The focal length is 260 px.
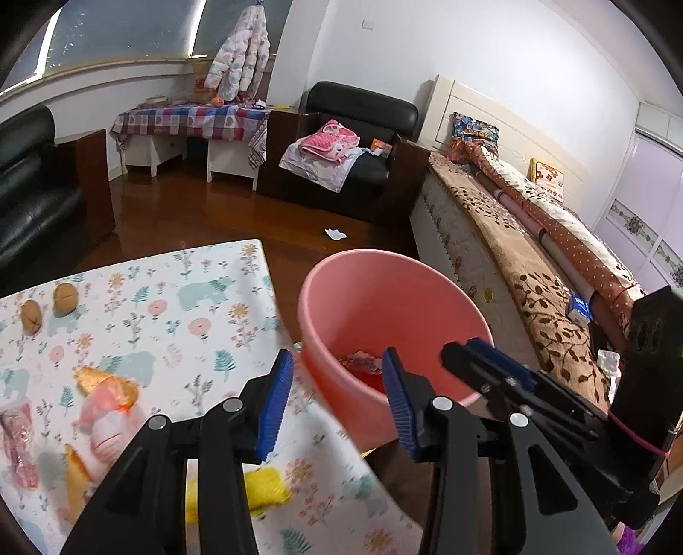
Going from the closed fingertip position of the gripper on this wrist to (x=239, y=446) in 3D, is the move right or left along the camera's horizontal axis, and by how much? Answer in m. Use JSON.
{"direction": "left", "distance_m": 0.029}

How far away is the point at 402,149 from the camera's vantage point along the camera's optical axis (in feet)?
3.998

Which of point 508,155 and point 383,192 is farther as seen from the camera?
point 508,155

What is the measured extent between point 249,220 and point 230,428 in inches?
54.03

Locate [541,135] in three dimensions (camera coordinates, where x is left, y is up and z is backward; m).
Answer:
(-1.661, 1.263, -1.396)

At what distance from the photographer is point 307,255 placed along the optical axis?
1.180 meters

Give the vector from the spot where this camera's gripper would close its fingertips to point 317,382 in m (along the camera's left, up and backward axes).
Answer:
(0.019, -0.048, -0.093)

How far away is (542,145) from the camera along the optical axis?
56.60 inches

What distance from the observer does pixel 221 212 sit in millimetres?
1301

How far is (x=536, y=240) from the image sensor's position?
698 mm

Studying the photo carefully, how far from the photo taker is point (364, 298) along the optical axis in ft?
1.211

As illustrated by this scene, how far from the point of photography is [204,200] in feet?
4.467

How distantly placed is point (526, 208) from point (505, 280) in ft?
1.667

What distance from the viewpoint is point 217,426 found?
0.212 feet

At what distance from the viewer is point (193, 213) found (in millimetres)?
1241

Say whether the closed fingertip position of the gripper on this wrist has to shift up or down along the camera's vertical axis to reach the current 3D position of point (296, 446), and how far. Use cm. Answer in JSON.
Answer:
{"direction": "down", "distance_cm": 8.6}

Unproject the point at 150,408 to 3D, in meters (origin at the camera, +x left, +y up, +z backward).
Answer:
(0.156, -0.098, -0.159)

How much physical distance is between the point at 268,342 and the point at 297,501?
0.469 ft

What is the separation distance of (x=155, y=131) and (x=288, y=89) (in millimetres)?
1016

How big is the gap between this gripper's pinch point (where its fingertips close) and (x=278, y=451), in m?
0.107

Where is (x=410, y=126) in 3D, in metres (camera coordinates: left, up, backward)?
(-0.500, 1.154, -1.560)

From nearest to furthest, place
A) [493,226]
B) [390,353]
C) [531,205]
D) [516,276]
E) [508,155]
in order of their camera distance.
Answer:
[390,353] → [516,276] → [493,226] → [531,205] → [508,155]

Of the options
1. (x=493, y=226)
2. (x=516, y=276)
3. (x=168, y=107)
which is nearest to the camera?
(x=516, y=276)

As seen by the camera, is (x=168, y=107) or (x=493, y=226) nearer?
(x=493, y=226)

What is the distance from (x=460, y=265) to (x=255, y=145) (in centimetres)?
123.9

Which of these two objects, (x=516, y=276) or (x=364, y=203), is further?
(x=364, y=203)

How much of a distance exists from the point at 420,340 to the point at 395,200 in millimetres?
1188
